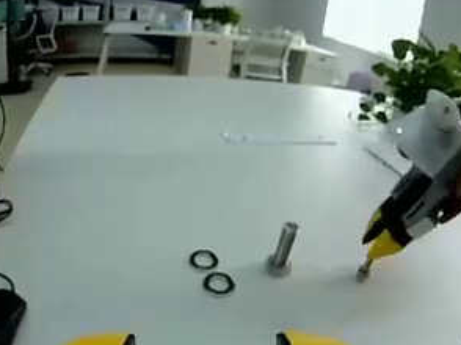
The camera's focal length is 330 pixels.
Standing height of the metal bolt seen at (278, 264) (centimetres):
6.4
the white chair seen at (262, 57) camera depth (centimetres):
323.5
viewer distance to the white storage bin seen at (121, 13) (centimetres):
458.1
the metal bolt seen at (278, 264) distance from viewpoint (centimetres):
39.1
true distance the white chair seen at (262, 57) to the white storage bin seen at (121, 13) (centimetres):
269.5
